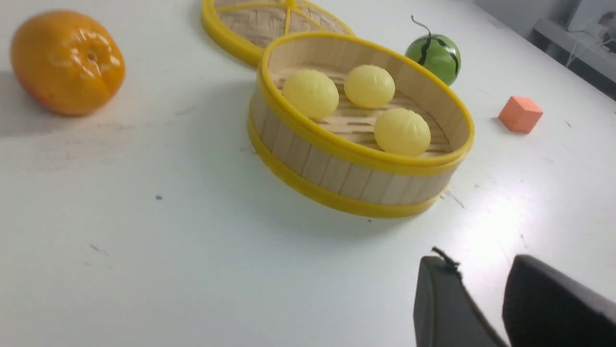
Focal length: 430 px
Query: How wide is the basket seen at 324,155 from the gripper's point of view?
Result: 7.7 in
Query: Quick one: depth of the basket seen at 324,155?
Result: 14.1 in
